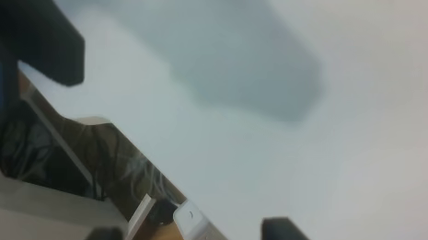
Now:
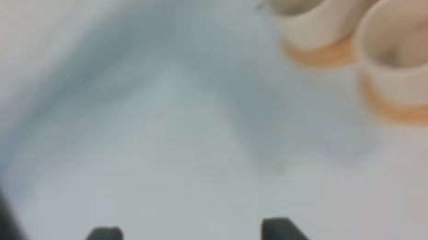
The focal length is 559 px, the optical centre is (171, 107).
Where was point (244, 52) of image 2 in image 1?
out of view
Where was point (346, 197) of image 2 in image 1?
out of view
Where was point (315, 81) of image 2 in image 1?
out of view
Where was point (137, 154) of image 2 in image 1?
[157, 4]
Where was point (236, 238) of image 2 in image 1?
[269, 56]
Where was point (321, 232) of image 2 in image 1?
[364, 23]
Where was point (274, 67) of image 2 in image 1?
out of view
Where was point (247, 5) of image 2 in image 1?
out of view
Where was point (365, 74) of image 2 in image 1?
out of view
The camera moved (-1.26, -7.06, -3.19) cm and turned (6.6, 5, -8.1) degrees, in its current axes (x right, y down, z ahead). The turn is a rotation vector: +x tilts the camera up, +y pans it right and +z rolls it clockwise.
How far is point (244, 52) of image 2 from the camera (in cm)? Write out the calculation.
In image 1: out of view, so can't triangulate
Depth by eye ≈ 44.8 cm
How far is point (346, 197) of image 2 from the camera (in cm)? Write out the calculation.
In image 1: out of view, so can't triangulate
Depth by eye ≈ 33.6 cm
